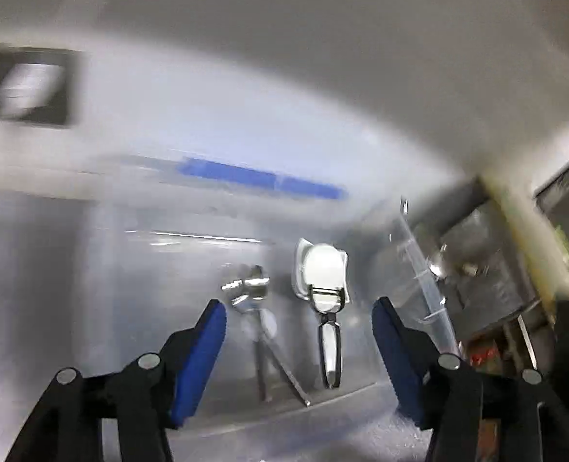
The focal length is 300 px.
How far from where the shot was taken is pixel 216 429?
248 mm

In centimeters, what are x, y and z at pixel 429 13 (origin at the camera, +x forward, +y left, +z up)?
(19.1, -12.7, 19.4)

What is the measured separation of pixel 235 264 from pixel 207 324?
0.267m

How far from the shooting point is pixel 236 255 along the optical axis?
373 millimetres

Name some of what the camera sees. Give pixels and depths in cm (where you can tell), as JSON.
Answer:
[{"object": "peeler", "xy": [329, 347], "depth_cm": 32.3}, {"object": "clear plastic bin", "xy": [426, 288]}, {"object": "fork", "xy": [261, 313], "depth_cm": 34.5}, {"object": "blue strip", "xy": [260, 179]}]

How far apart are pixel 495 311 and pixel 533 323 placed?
145.5 cm

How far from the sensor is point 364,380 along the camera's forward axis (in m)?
0.364

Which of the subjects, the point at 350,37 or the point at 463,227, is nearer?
the point at 350,37

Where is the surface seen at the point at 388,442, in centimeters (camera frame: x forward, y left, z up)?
(32.4, -14.3, -29.7)

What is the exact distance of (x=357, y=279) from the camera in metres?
0.469

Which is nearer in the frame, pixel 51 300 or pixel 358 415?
pixel 51 300

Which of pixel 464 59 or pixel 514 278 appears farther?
pixel 514 278

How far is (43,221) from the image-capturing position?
264 mm

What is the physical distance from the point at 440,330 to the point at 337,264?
16.1cm

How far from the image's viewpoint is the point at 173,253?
1.085ft

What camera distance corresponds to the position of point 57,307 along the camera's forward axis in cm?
23.2

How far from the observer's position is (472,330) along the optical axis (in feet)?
1.510
